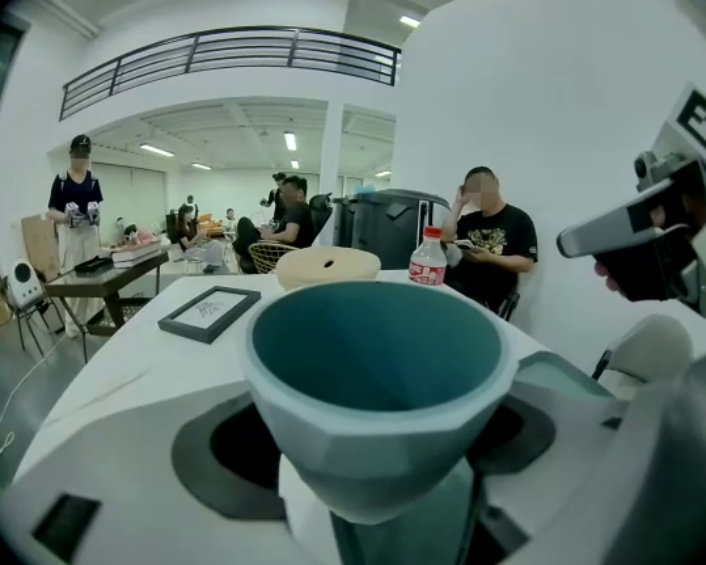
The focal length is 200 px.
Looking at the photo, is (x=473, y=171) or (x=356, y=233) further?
(x=356, y=233)

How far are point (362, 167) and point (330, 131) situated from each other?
234.5 centimetres

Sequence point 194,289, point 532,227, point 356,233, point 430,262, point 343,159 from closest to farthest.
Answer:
point 430,262 < point 194,289 < point 532,227 < point 356,233 < point 343,159

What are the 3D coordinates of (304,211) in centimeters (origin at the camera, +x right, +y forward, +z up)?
(-40.3, 155.7, 57.8)

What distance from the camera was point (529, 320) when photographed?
0.871m

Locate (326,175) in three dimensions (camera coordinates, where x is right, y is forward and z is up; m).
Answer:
(-0.362, 2.421, 1.420)

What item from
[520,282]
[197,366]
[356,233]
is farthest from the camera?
[356,233]

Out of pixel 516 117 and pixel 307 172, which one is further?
pixel 307 172

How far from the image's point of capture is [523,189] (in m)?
0.858

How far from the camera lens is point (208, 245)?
260.8 cm

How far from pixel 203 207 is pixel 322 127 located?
11.713 feet

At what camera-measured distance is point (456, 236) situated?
1.123 m

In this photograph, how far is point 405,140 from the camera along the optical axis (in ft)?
6.812

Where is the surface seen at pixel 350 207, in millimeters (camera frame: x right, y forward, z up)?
(-31, 1851, 726)

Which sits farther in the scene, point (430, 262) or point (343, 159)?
point (343, 159)

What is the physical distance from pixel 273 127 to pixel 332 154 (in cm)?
198.4

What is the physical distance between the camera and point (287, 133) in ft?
9.988

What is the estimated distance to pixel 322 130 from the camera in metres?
3.292

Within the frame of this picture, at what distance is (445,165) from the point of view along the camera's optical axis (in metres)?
1.468

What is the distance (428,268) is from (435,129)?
2.018 metres

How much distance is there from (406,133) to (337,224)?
4.821ft

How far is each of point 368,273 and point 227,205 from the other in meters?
5.584

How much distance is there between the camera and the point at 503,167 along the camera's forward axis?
955 millimetres
